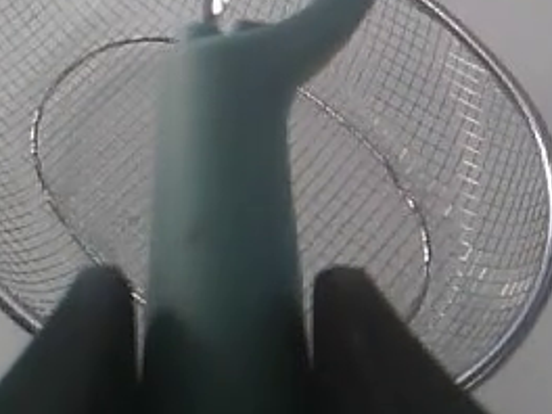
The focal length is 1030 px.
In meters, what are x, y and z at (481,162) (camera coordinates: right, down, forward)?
(0.084, -0.019, 0.432)

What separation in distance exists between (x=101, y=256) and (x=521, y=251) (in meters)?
0.184

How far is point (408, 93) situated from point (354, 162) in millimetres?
41

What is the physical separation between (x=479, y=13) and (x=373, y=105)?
8.6 cm

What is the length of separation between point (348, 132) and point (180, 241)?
1.237 feet

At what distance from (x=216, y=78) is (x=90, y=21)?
420 millimetres

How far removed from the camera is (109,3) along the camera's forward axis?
0.519m

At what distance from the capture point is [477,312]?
0.401 metres

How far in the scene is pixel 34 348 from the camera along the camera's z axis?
0.099 meters

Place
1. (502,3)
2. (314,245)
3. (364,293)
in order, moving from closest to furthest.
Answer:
(364,293)
(314,245)
(502,3)

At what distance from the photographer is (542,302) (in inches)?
14.60

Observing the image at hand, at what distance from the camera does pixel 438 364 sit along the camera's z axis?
92 millimetres

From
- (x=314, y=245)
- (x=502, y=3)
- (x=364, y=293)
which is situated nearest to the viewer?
(x=364, y=293)

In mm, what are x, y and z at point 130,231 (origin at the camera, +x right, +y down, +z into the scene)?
(-66, 11, 471)

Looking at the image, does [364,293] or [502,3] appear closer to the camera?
[364,293]

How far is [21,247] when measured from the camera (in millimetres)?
470

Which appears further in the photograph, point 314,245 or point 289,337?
point 314,245

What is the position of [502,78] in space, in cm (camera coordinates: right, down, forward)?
(9.1, -5.2, 42.0)

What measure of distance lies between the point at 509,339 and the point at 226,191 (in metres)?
0.270

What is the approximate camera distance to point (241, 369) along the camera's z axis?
0.346ft

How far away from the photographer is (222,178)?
113 millimetres

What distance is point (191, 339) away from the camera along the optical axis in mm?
107
